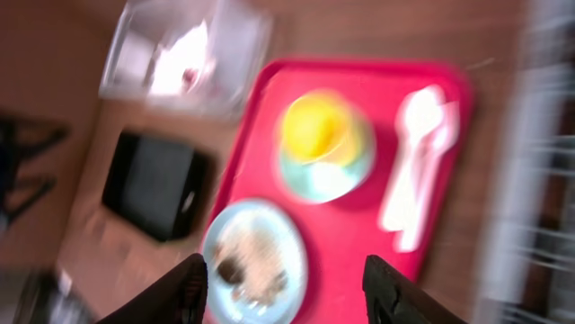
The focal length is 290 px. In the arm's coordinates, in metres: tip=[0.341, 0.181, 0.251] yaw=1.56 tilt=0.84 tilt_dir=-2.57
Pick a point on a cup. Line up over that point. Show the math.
Cup: at (314, 130)
Going straight down, the gripper lands at: (414, 245)
Offset right in the picture ≈ -0.072 m
Offset up in the picture ≈ 0.114 m
Picture right, in the arm's axes = (cos(yaw), sin(yaw)) = (cos(1.56), sin(1.56)) = (0.011, 1.000)
Picture up, in the arm's axes = (-sin(yaw), cos(yaw)) = (-1.000, 0.011)
Move = offset right × picture right + offset up × picture up = -0.072 × (0.011, 1.000) + 0.114 × (-1.000, 0.011) = (-0.115, -0.071) m
Target = tip + move = (0.341, 0.181) + (-0.115, -0.071) = (0.226, 0.110) m
Distance to move = √((-0.115)² + (-0.071)²) = 0.135 m
Already lined up (within 0.02 m)? 0.135 ≥ 0.02, so no
